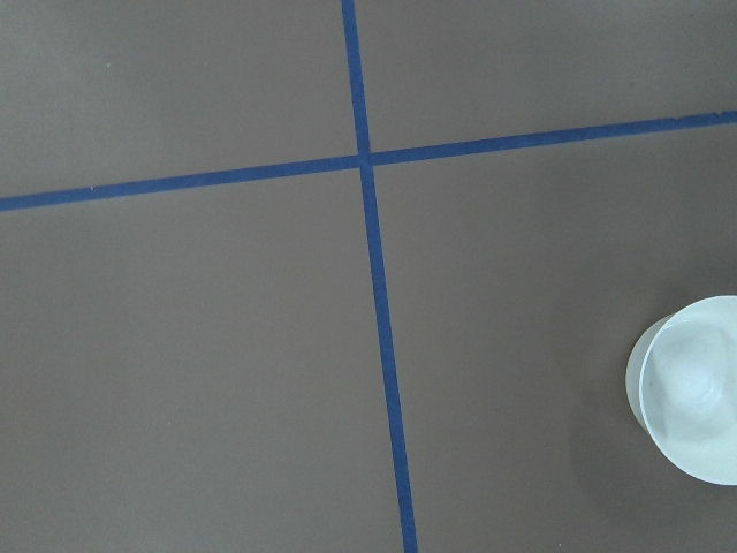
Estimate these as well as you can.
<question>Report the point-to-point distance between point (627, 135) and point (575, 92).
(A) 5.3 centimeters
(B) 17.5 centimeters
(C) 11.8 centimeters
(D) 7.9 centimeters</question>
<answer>A</answer>
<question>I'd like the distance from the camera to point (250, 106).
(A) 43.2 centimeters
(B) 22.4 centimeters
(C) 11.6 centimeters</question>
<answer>A</answer>
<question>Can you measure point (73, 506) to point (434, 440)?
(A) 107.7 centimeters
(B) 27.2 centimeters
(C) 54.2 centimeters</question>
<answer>B</answer>
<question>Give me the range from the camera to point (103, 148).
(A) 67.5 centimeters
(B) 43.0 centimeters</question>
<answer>B</answer>
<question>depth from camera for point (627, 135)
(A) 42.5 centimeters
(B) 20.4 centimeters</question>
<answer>A</answer>
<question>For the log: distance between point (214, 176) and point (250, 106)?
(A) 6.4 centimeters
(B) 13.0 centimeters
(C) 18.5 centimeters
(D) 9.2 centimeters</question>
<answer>A</answer>
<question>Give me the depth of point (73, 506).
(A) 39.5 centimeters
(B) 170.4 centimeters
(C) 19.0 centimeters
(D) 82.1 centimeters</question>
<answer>A</answer>
